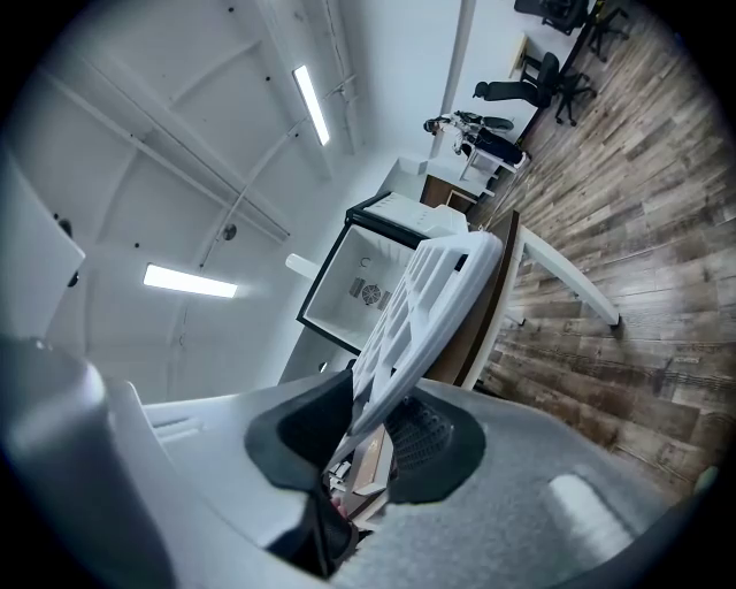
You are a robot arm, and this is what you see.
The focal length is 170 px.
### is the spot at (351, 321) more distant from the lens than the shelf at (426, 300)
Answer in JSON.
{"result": true}

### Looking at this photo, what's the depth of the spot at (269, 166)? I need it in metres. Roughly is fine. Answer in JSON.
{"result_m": 2.01}

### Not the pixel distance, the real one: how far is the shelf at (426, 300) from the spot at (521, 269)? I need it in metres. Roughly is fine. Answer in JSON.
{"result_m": 1.78}

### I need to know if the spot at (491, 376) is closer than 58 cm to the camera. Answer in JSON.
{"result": false}

